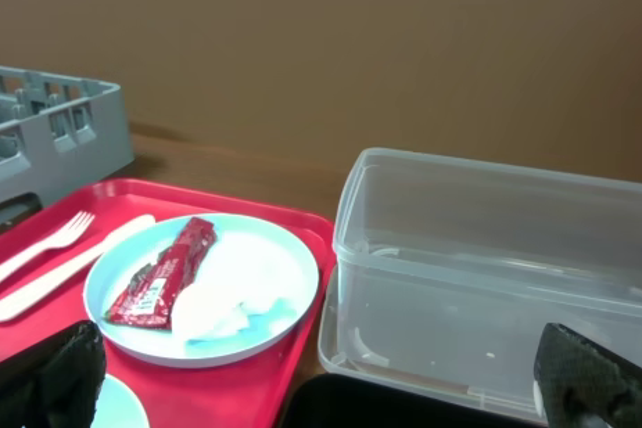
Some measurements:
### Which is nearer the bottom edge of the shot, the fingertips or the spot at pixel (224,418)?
The spot at pixel (224,418) is closer to the bottom edge than the fingertips.

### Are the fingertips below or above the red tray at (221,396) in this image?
The fingertips appear above the red tray at (221,396) in the image.

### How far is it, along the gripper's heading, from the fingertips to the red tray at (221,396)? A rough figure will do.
Around 13 centimetres to go.

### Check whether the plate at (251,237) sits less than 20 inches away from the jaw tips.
yes

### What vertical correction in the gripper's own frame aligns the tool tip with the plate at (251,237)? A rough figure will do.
Move 16 centimetres down.

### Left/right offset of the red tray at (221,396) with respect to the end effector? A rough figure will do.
Should be 6 centimetres to the left.

